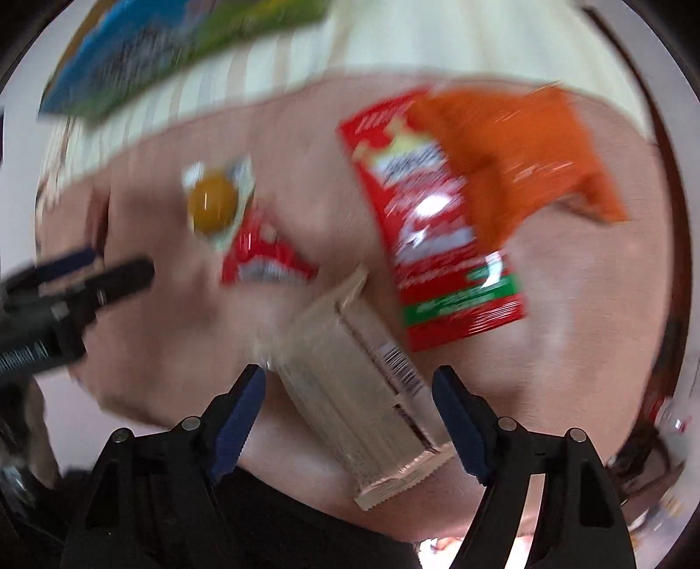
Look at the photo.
The z-distance from the camera to the spot at pixel column 253, row 450 is 181 mm.
The image puts the spot at pixel column 356, row 124 at a depth of 132 mm.
From the lens, the spot at pixel column 440, row 514 is about 149 mm away.
Measured in 3D, the distance from the spot at pixel column 356, row 124 to the spot at pixel column 498, row 397 is 175 mm.
The range from the camera to the spot at pixel column 559, row 266 is 113 mm.
The distance separating the spot at pixel column 559, row 266 and the spot at pixel column 453, row 500 is roughly 174 mm.
